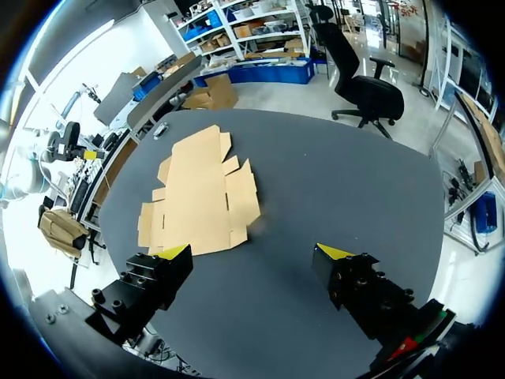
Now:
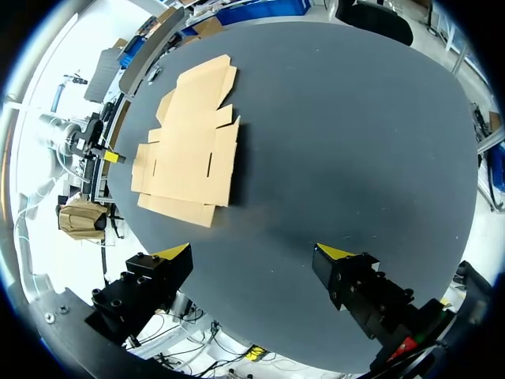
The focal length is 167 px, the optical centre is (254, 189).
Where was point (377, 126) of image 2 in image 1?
[338, 238]
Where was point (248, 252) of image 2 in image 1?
[221, 320]
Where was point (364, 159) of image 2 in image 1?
hidden
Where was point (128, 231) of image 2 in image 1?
[104, 259]
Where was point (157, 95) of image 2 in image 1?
[159, 156]
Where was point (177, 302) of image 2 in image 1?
[144, 341]
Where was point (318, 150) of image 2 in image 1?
[285, 256]
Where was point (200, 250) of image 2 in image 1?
[181, 311]
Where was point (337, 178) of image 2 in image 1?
[296, 279]
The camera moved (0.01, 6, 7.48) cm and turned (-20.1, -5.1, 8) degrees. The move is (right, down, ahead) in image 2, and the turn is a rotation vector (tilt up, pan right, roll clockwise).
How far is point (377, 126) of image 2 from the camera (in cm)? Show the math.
Same point in image 1: (338, 238)
Lens distortion: too large to triangulate
Depth ≈ 17.3 cm
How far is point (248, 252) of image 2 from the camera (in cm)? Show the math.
Same point in image 1: (221, 320)
Lens distortion: too large to triangulate
Depth ≈ 23.7 cm
